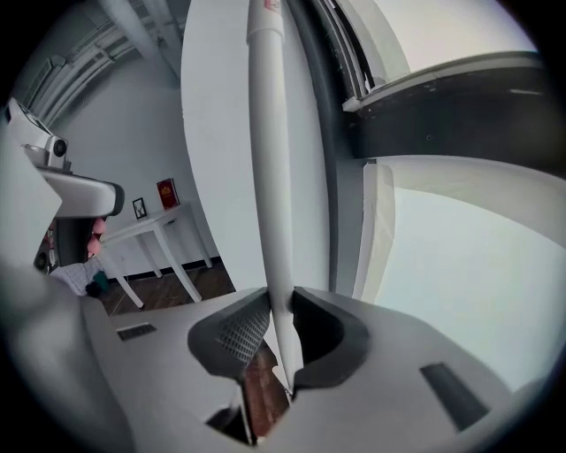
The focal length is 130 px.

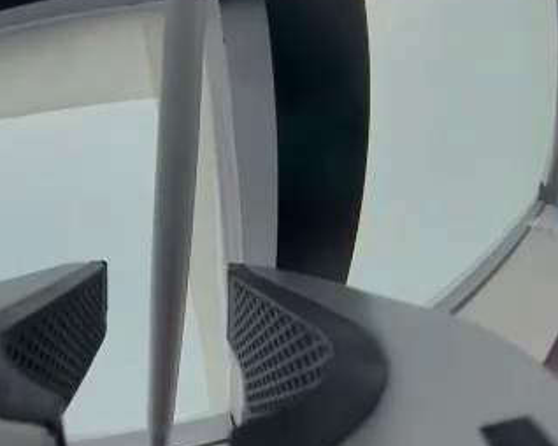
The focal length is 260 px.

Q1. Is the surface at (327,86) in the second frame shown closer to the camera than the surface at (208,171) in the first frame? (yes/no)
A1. yes

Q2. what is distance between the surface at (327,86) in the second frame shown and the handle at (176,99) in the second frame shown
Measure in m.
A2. approximately 0.107 m

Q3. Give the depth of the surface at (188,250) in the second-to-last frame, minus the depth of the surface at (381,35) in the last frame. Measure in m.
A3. 1.020 m

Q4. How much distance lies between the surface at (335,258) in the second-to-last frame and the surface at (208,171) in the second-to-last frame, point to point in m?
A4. approximately 0.321 m

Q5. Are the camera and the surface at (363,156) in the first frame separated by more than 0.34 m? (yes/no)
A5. no

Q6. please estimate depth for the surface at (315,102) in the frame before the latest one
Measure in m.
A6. approximately 0.204 m

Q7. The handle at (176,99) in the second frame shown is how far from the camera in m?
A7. approximately 0.079 m

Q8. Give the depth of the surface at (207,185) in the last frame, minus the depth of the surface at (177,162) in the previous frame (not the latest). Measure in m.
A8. -0.752 m

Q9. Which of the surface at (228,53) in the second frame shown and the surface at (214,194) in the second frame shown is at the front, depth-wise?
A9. the surface at (228,53) in the second frame shown

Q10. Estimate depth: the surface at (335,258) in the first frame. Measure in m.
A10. approximately 0.302 m

